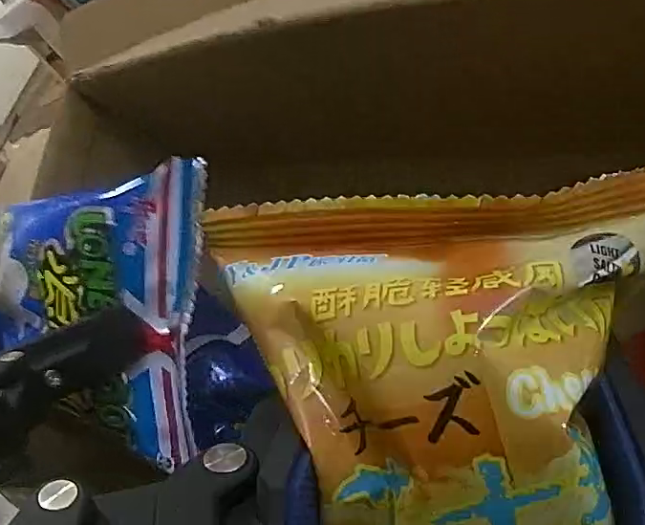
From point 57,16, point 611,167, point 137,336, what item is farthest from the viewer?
point 57,16

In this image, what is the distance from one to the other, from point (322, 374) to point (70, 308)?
11.8 cm

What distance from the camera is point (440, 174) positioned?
24.0 cm

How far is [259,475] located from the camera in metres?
0.084

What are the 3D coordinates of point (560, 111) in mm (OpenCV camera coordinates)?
(78, -50, 180)

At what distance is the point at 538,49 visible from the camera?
15.0 cm

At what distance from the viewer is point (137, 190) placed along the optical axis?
0.175m

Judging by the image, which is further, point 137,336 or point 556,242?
point 137,336

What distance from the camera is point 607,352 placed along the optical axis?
94 mm

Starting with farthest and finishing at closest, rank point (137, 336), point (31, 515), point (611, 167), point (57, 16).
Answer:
point (57, 16) > point (611, 167) > point (137, 336) > point (31, 515)

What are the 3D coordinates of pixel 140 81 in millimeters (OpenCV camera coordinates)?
(-76, -70, 224)

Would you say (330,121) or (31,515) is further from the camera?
(330,121)

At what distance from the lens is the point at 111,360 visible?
16.9 cm

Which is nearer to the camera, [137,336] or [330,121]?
[137,336]

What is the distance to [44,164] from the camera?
0.237 metres

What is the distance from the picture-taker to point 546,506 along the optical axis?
0.079m

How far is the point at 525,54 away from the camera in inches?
6.05

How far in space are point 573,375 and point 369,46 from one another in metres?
0.122

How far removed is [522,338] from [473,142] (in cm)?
15.2

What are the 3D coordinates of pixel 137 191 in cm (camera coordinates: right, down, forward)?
(-5.8, -2.0, 17.5)

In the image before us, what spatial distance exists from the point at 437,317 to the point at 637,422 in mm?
36

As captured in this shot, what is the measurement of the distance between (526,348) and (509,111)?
13.1 centimetres

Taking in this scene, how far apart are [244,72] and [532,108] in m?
0.102
